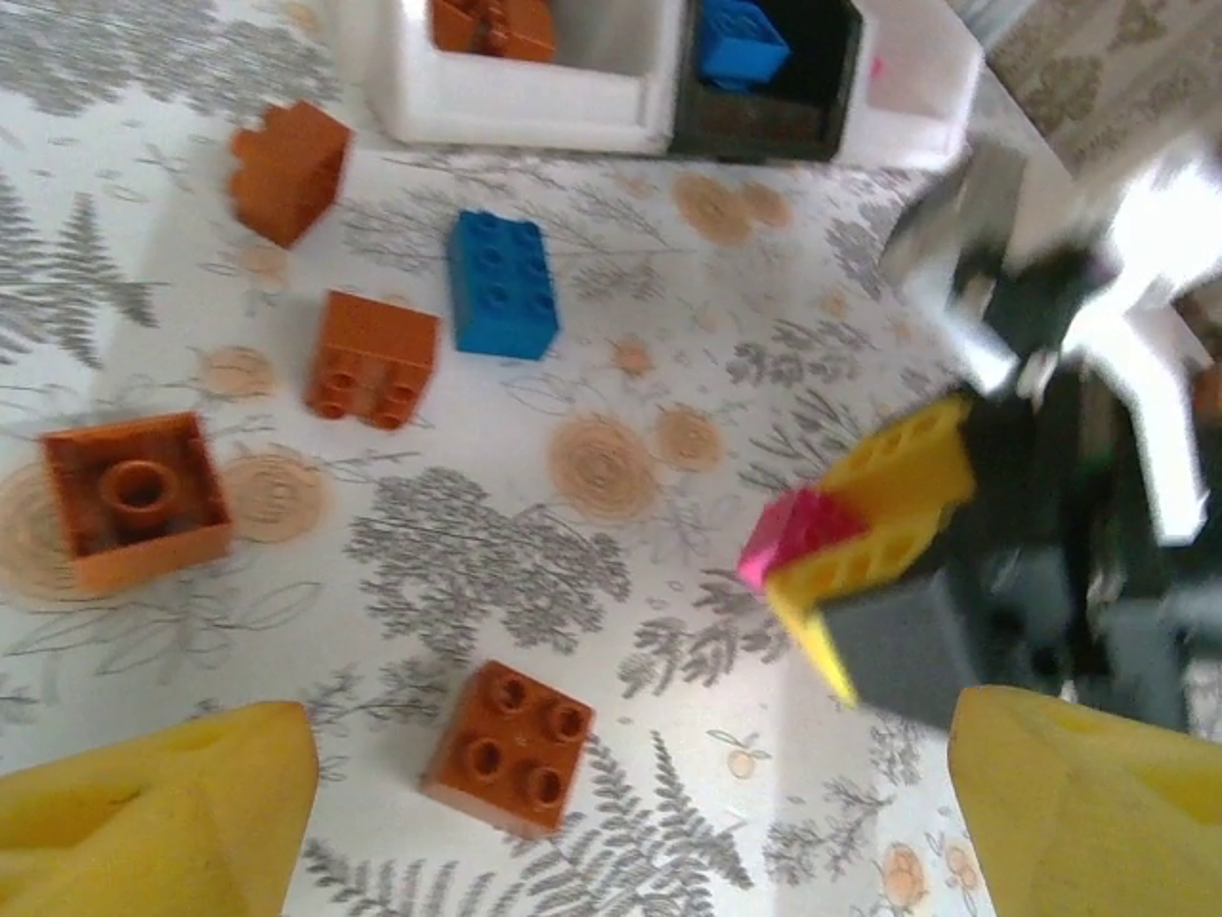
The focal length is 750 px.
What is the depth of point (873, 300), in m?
0.395
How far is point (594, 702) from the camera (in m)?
0.215
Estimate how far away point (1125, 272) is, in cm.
13.2
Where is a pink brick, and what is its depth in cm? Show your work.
Location: (808, 520)
Edge pixels: (739, 559), (840, 504)
Apparent size = sqrt((840 - 739)**2 + (559 - 504)**2) = 115 px
Actual size ~ 3.6 cm
Distance from the camera = focal length * actual size / apparent size = 750 * 3.6 / 115 = 23.5 cm
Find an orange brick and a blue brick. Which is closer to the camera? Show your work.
Orange brick: at (503, 768), depth ~ 17.1 cm
Blue brick: at (503, 291), depth ~ 24.4 cm
Compare the depths: 17.1 < 24.4
Closer to the camera: orange brick
